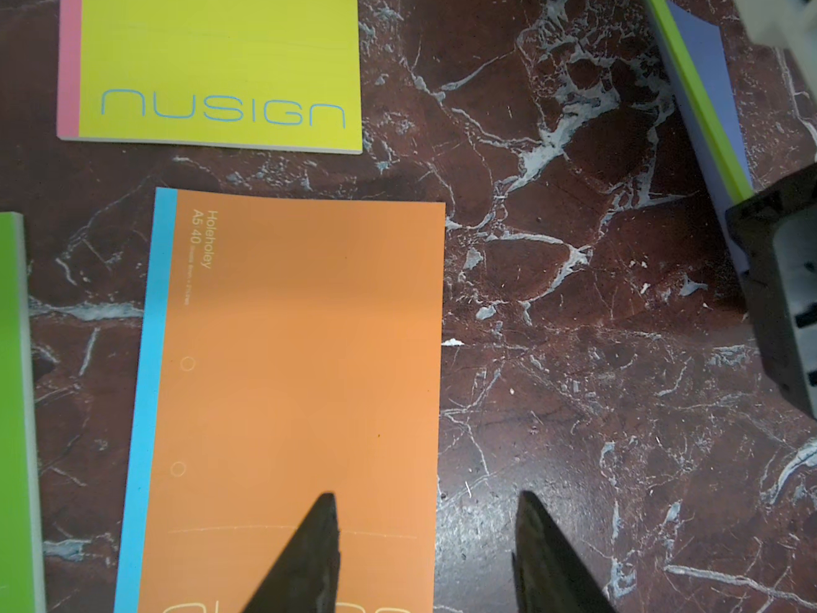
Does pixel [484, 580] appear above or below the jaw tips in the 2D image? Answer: below
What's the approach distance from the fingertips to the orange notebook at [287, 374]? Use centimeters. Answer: roughly 10.7 cm
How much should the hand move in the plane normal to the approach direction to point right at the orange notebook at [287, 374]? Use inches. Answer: left 2.7 in and down 2.0 in
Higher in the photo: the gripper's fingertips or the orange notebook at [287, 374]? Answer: the orange notebook at [287, 374]
